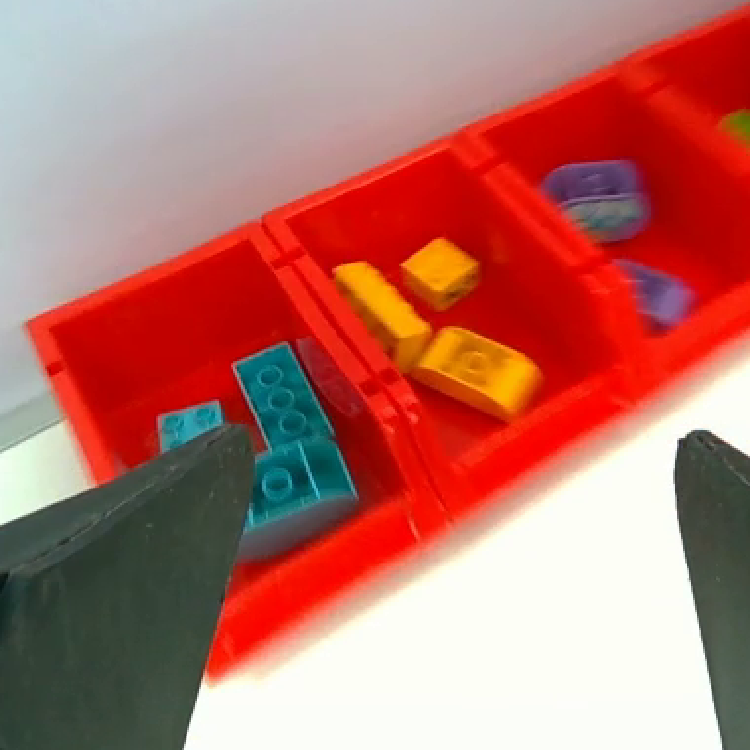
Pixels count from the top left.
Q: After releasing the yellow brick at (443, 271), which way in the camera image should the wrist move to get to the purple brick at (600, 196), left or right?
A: right
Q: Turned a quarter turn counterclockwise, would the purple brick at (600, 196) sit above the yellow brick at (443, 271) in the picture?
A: yes
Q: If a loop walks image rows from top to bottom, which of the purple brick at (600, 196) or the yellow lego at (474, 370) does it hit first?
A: the purple brick
